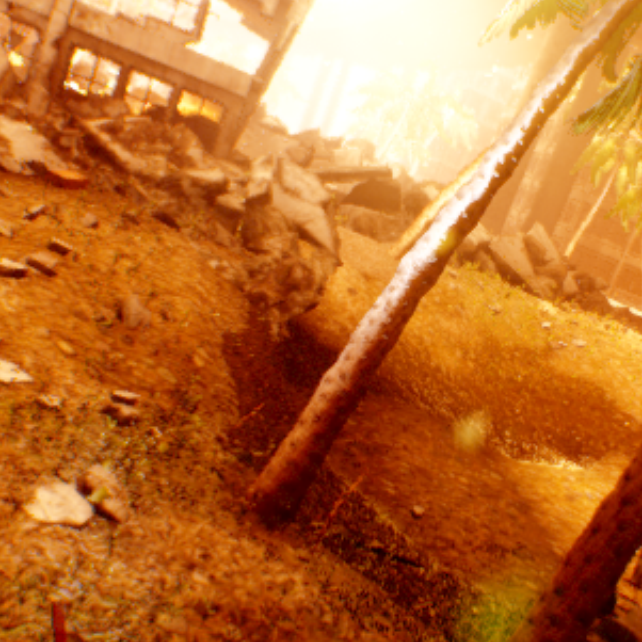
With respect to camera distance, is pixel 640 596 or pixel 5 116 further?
pixel 5 116

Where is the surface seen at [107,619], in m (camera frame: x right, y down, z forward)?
(-1.26, 1.85, 4.57)

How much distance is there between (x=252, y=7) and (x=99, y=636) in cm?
2445

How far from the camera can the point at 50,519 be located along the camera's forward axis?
5.21m

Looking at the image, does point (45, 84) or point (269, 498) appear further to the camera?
point (45, 84)

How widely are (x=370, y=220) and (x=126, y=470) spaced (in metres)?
14.9

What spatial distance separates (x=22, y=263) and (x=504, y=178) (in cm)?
594

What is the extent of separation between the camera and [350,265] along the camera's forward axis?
17838 millimetres

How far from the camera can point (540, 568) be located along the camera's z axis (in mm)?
10347

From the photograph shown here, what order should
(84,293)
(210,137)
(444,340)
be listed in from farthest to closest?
(210,137) > (444,340) > (84,293)

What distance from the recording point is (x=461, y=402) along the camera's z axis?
1653 centimetres

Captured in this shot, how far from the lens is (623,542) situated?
190 inches

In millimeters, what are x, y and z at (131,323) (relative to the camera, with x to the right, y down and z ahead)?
(-2335, 27, 9475)

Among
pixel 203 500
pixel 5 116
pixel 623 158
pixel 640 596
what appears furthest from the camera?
pixel 623 158

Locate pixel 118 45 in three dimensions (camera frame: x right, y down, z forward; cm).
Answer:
(-532, -757, 2026)

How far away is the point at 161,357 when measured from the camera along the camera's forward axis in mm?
9331

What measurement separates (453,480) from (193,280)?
5831 millimetres

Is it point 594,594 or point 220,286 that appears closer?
point 594,594

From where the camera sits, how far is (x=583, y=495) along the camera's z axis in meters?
14.3

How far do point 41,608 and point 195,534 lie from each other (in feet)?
4.89

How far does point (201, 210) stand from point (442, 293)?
7.63 meters

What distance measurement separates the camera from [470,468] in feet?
44.4

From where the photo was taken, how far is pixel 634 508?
4841 mm
